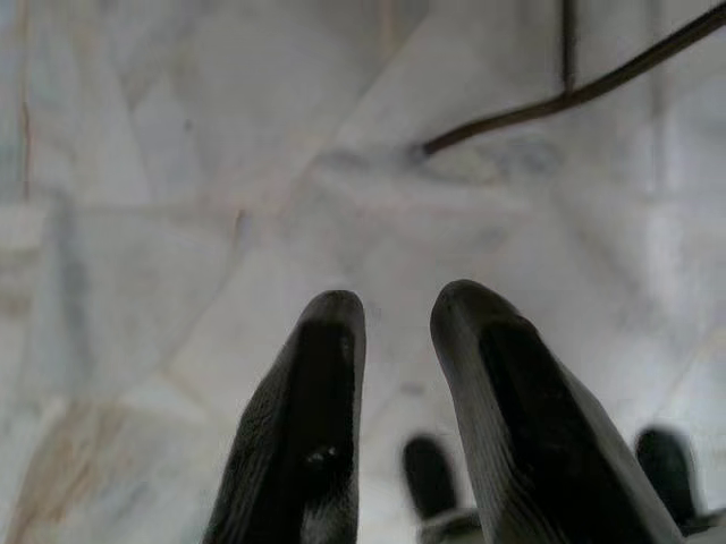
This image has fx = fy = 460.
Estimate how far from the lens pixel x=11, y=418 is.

0.751 metres.

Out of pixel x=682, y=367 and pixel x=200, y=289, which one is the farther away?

Pixel x=200, y=289.

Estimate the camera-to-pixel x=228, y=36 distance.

0.827 metres.

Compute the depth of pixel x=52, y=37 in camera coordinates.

0.855 metres.

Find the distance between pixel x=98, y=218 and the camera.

0.804 metres.

